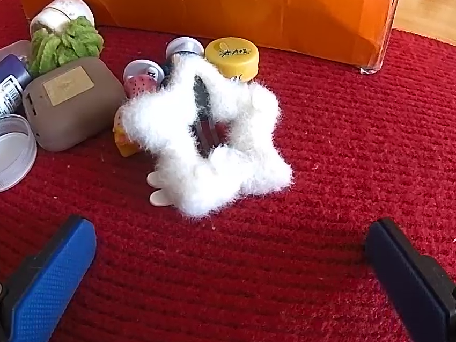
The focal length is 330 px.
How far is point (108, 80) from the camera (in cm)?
14.4
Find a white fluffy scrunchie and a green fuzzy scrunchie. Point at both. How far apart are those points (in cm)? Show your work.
White fluffy scrunchie: at (244, 166), depth ≈ 11.2 cm
Green fuzzy scrunchie: at (53, 50), depth ≈ 15.3 cm
Difference in the image plane ≈ 11.1 cm
Depth difference = 15.3 − 11.2 = 4.1 cm
Distance = √(difference in the image plane² + depth difference²) = √(11.1² + 4.1²) = 11.8 cm
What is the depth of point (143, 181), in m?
0.126
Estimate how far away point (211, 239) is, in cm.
10.9
